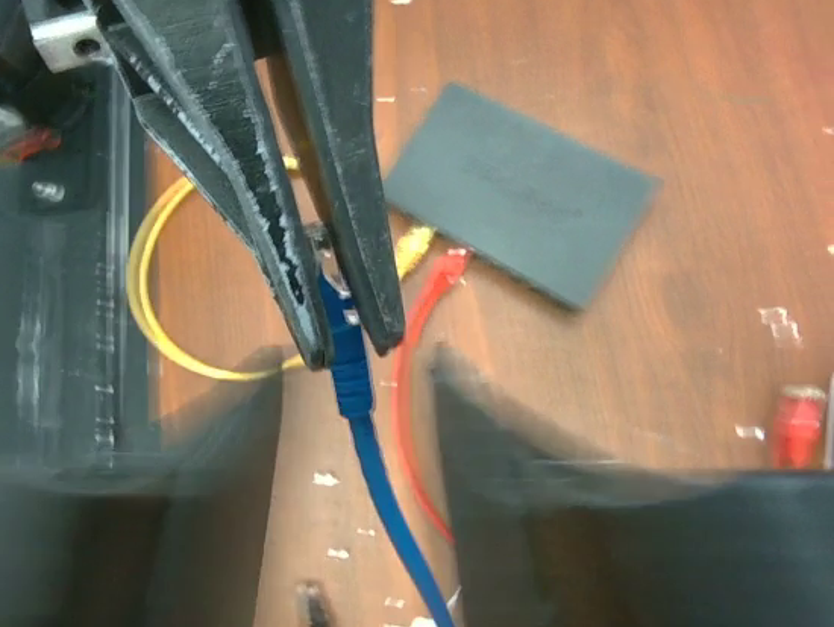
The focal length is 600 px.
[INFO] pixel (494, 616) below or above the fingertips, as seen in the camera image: below
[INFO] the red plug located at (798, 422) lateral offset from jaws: right by 257 millimetres
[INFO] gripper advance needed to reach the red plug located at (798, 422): 77 millimetres
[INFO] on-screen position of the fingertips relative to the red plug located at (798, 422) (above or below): above
